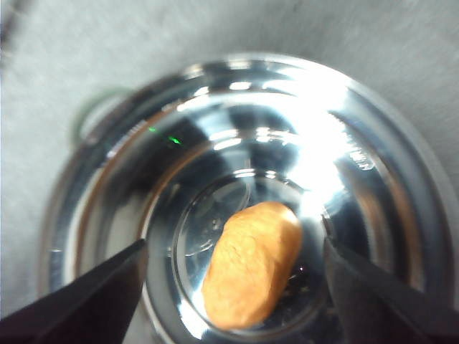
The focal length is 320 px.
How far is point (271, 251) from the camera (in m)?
0.21
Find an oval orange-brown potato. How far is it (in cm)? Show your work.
Location: (257, 247)
Endpoints: (226, 329), (275, 202)
Size in pixels = √((275 - 226)² + (329 - 202)²) = 136 px
True size ≈ 8.8 cm
Depth = focal length · true size / size in pixels = 320 · 8.8 / 136 = 20.7 cm
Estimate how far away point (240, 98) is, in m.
0.23
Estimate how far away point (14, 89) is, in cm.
44.4
